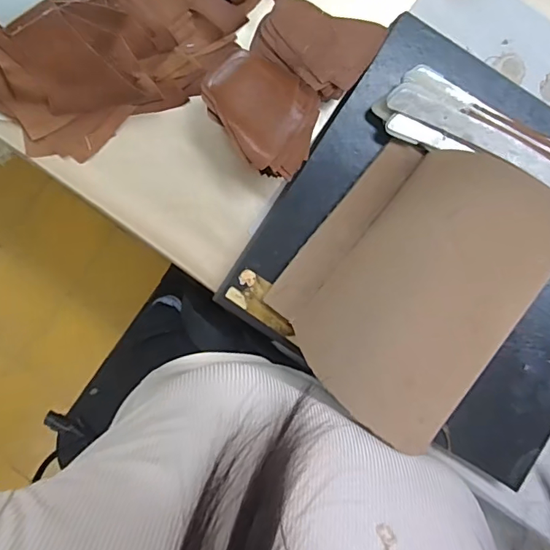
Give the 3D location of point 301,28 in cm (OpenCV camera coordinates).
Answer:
(2.1, -19.4, 34.5)

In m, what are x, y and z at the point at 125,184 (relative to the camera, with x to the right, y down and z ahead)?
(-0.135, -0.086, 0.431)

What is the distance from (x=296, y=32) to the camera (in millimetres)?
345

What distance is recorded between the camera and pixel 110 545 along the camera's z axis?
197 mm

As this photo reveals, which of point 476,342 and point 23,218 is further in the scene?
point 23,218

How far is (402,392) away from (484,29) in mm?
332

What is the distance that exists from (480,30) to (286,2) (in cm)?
19.1

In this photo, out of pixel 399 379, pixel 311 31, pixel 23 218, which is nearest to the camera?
pixel 399 379

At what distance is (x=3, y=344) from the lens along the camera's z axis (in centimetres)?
130.4

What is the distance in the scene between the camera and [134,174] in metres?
0.429

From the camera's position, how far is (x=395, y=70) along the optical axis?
15.21 inches

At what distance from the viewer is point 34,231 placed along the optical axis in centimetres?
113.3

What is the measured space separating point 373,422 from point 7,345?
49.08 inches

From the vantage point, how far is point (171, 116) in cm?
41.7

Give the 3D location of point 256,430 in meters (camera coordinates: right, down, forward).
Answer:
(-0.009, 0.071, 0.252)

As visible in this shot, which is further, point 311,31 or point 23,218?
point 23,218

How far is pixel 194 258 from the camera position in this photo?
440 millimetres

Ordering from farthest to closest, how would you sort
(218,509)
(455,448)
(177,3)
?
1. (455,448)
2. (177,3)
3. (218,509)

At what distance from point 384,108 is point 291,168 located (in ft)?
0.311

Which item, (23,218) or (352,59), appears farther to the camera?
(23,218)

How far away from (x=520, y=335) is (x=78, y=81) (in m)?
0.434

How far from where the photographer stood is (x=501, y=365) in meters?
0.432

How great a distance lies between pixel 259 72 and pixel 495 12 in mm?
238
